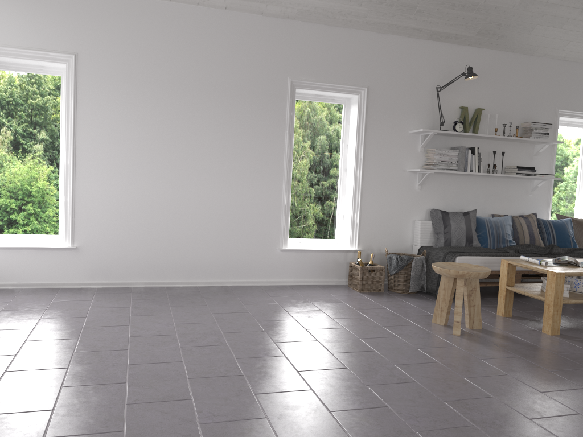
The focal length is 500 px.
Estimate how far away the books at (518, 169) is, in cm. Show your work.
Edges: (504, 168), (535, 169)
Physical size ≈ 35.2 cm
Size in pixels = √((535 − 504)² + (169 − 168)²) = 31 px
Depth = focal length × physical size / size in pixels = 500 × 35.2 / 31 = 567.7 cm
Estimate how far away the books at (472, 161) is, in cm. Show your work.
Edges: (472, 147), (472, 172)
Physical size ≈ 27.9 cm
Size in pixels = 172 − 147 = 25 px
Depth = focal length × physical size / size in pixels = 500 × 27.9 / 25 = 558.0 cm
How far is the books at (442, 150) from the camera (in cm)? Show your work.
Edges: (426, 151), (455, 150)
Physical size ≈ 32.1 cm
Size in pixels = √((455 − 426)² + (151 − 150)²) = 29 px
Depth = focal length × physical size / size in pixels = 500 × 32.1 / 29 = 553.4 cm
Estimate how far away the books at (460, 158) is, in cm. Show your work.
Edges: (458, 146), (459, 171)
Physical size ≈ 27.4 cm
Size in pixels = √((459 − 458)² + (171 − 146)²) = 25 px
Depth = focal length × physical size / size in pixels = 500 × 27.4 / 25 = 548.0 cm
